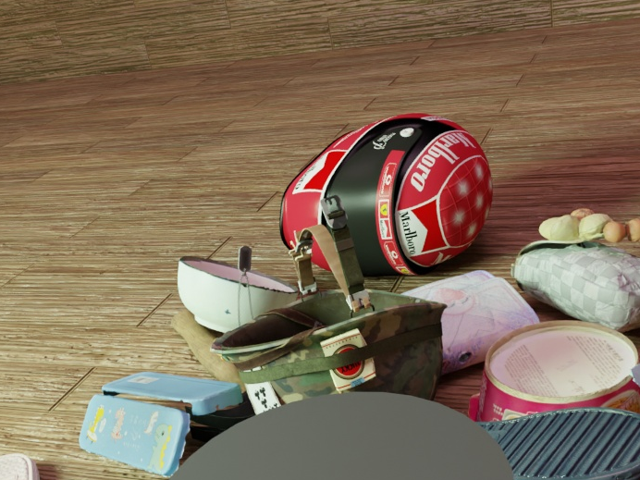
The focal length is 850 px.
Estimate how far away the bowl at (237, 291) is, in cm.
106.4
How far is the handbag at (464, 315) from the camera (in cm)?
95.3
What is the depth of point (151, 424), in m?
0.836
